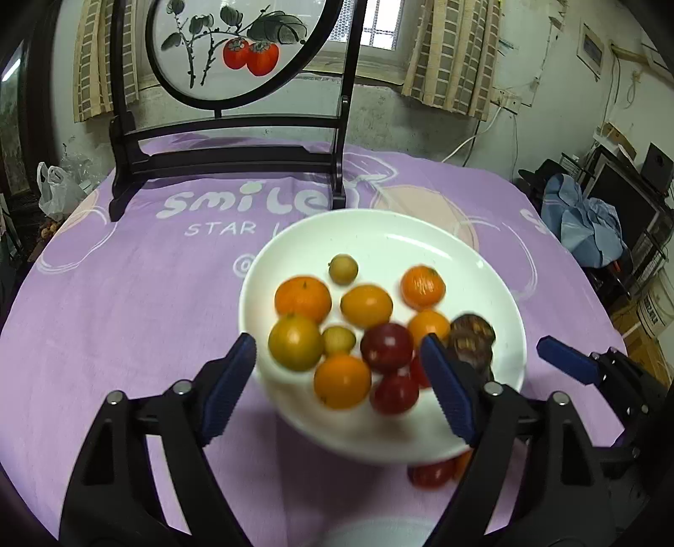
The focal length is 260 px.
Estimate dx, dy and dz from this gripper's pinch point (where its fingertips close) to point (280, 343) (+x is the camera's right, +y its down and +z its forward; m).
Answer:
(-0.035, 0.014, 0.026)

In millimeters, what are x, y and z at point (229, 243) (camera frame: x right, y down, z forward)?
(-114, -25, 258)

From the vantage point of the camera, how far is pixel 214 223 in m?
0.28

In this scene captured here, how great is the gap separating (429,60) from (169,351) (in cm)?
86.9

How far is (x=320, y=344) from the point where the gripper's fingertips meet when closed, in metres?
0.04

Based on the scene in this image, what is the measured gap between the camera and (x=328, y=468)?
134mm

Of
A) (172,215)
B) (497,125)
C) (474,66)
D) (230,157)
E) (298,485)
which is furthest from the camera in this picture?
(497,125)

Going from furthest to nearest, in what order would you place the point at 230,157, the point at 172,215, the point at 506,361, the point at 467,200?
the point at 467,200 → the point at 230,157 → the point at 172,215 → the point at 506,361

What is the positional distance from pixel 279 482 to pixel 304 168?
358 millimetres

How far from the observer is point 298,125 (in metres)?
0.30

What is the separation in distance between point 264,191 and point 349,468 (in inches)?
13.04

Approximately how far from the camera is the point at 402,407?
149mm

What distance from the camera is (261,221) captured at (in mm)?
289

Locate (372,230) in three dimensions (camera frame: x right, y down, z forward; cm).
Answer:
(4.0, -4.1, 28.6)

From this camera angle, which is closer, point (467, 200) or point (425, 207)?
point (425, 207)

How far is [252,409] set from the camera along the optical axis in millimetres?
156

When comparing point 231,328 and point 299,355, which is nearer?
point 299,355

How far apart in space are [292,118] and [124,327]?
0.31 m

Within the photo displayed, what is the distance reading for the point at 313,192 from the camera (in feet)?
1.15

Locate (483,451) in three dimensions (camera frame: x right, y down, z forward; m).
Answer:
(0.038, 0.047, 0.046)

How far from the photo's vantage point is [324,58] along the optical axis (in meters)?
0.68

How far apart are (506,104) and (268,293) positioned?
121.5cm

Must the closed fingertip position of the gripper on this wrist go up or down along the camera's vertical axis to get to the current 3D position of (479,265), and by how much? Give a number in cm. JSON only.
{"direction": "up", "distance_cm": 3.7}

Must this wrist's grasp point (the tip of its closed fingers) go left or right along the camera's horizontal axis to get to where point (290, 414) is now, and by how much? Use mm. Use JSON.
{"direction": "left", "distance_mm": 27}

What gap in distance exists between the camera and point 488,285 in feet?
0.80

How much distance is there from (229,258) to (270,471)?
0.20m

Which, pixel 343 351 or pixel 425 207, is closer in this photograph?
pixel 343 351
